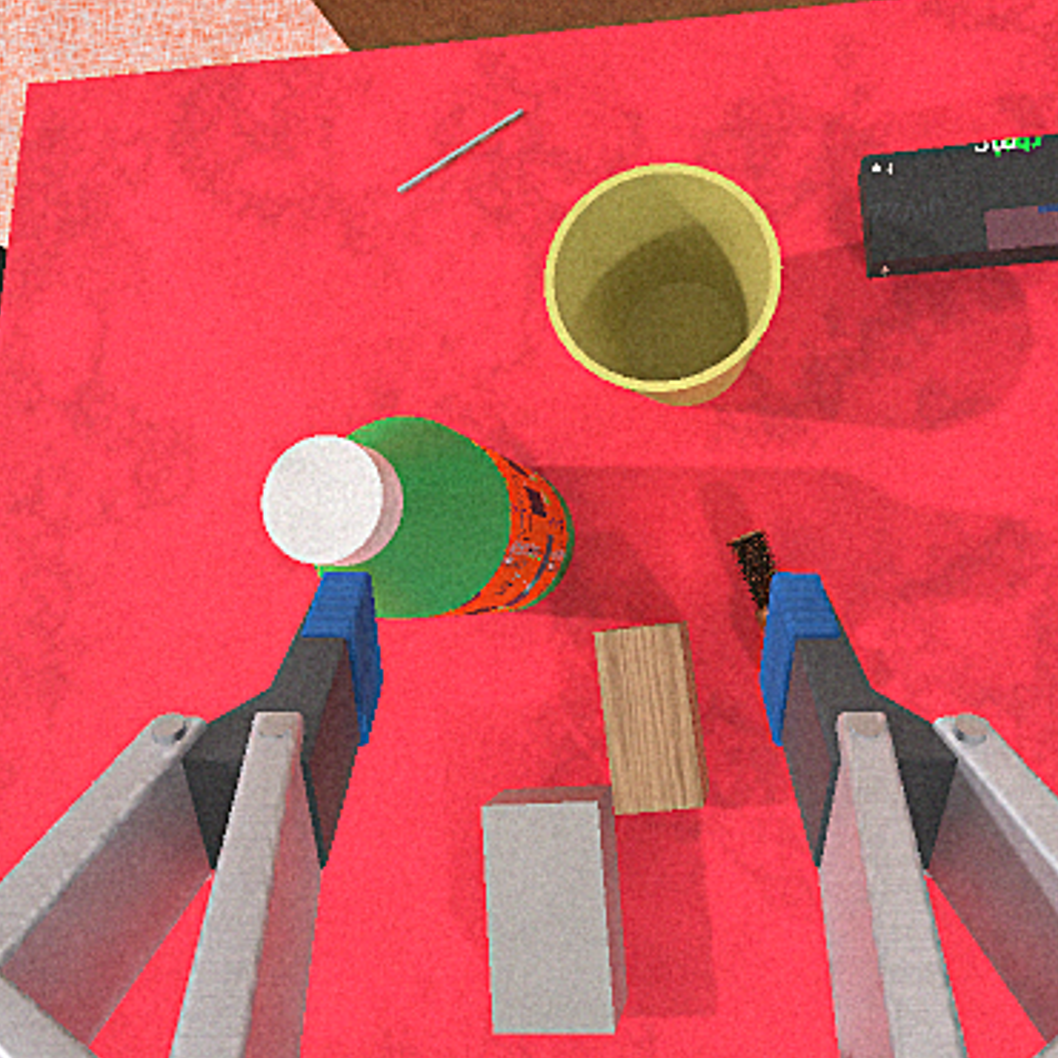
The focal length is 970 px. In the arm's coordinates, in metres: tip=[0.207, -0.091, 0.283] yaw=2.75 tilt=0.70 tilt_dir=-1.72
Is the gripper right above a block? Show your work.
Block: at (653, 719)
Where the gripper would land if it went straight down: (673, 612)
Offset right in the image: about -0.004 m
Offset up in the image: about -0.035 m
Image right, in the arm's axes = (cos(yaw), sin(yaw)) = (cos(2.75), sin(2.75)) = (-0.924, 0.382)
Image up, in the arm's axes = (-sin(yaw), cos(yaw)) = (-0.382, -0.924)
Move = offset right * image right + offset up * image up = -0.004 * (-0.924, 0.382) + (-0.035) * (-0.382, -0.924) = (0.017, 0.031) m
New position = tip + move = (0.207, -0.091) + (0.017, 0.031) = (0.224, -0.060) m
Length of the move = sqrt(0.017^2 + 0.031^2) = 0.035 m
Lined up (within 0.02 m)? 0.035 >= 0.02, so no
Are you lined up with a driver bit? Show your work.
Driver bit: at (461, 150)
Where the gripper would land if it went straight down: (673, 612)
Offset right in the image: about -0.086 m
Offset up in the image: about 0.191 m
Image right, in the arm's axes = (cos(yaw), sin(yaw)) = (cos(2.75), sin(2.75)) = (-0.924, 0.382)
Image up, in the arm's axes = (-sin(yaw), cos(yaw)) = (-0.382, -0.924)
Move = offset right * image right + offset up * image up = -0.086 * (-0.924, 0.382) + 0.191 * (-0.382, -0.924) = (0.007, -0.209) m
New position = tip + move = (0.207, -0.091) + (0.007, -0.209) = (0.214, -0.300) m
Length of the move = sqrt(0.007^2 + (-0.209)^2) = 0.209 m
Lined up (within 0.02 m)? 0.209 >= 0.02, so no
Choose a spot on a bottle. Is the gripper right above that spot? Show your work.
Bottle: at (421, 518)
Where the gripper would land if it went straight down: (673, 612)
Offset right in the image: about -0.050 m
Offset up in the image: about 0.025 m
Image right, in the arm's axes = (cos(yaw), sin(yaw)) = (cos(2.75), sin(2.75)) = (-0.924, 0.382)
Image up, in the arm's axes = (-sin(yaw), cos(yaw)) = (-0.382, -0.924)
Move = offset right * image right + offset up * image up = -0.050 * (-0.924, 0.382) + 0.025 * (-0.382, -0.924) = (0.037, -0.042) m
New position = tip + move = (0.207, -0.091) + (0.037, -0.042) = (0.244, -0.133) m
Length of the move = sqrt(0.037^2 + (-0.042)^2) = 0.056 m
Lined up (within 0.02 m)? 0.056 >= 0.02, so no
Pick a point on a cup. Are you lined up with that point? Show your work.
Cup: at (664, 281)
Where the gripper would land if it went straight down: (673, 612)
Offset right in the image: about -0.001 m
Offset up in the image: about 0.126 m
Image right, in the arm's axes = (cos(yaw), sin(yaw)) = (cos(2.75), sin(2.75)) = (-0.924, 0.382)
Image up, in the arm's axes = (-sin(yaw), cos(yaw)) = (-0.382, -0.924)
Move = offset right * image right + offset up * image up = -0.001 * (-0.924, 0.382) + 0.126 * (-0.382, -0.924) = (-0.047, -0.117) m
New position = tip + move = (0.207, -0.091) + (-0.047, -0.117) = (0.160, -0.208) m
Length of the move = sqrt((-0.047)^2 + (-0.117)^2) = 0.126 m
Lined up (within 0.02 m)? 0.126 >= 0.02, so no
